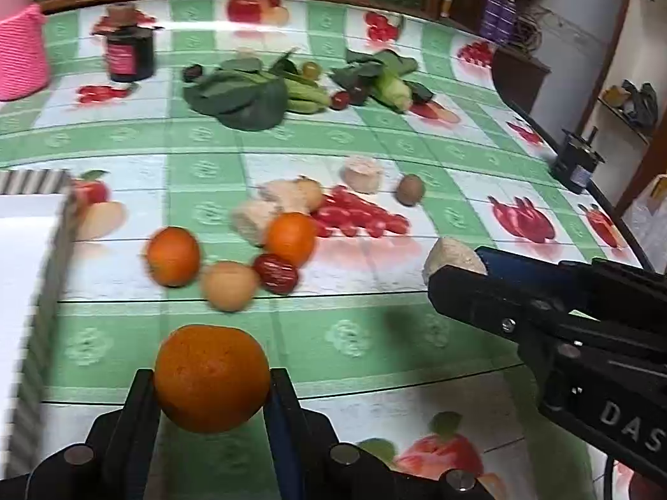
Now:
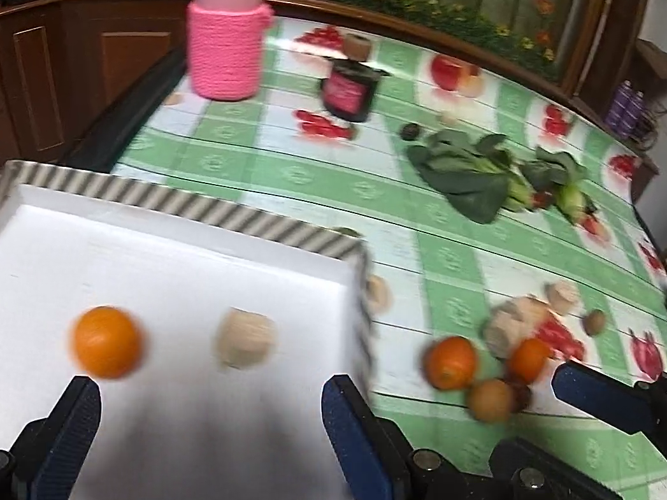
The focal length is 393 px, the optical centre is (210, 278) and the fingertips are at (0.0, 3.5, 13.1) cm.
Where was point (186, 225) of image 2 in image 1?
out of view
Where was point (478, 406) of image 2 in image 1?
[211, 295]
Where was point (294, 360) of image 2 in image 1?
[10, 289]
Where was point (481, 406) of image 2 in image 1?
[212, 295]
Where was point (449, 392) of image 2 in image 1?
[182, 287]
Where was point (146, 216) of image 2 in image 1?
out of view
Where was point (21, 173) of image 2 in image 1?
out of view
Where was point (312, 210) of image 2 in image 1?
[64, 164]
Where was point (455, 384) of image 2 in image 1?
[173, 277]
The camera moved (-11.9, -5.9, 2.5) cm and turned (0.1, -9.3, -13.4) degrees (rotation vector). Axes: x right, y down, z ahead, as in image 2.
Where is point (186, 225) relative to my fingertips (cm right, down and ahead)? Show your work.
Same point in image 1: out of view, so can't triangulate
Depth ≈ 22.8 cm
Right of the camera = (x − centre x) × depth ÷ focal length = (186 − 210) × 22.8 ÷ 393 = -1.4 cm
Down from the camera = (y − centre y) × depth ÷ focal length = (225 − 278) × 22.8 ÷ 393 = -3.1 cm
From the fingertips = (right, down, depth) − fingertips = (-1.4, -3.1, 22.8) − (0.0, 3.5, 13.1) = (-1.4, -6.6, 9.7) cm
Between the fingers? no
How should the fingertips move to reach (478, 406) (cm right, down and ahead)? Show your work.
Same point in image 1: (211, 295)
Lens distortion: too large to triangulate
Depth ≈ 17.0 cm
Right of the camera ≈ 14.7 cm
Down from the camera ≈ 7.0 cm
From the fingertips = (right, down, depth) − fingertips = (14.7, 7.0, 17.0) − (0.0, 3.5, 13.1) = (14.7, 3.5, 3.9) cm
Between the fingers? no
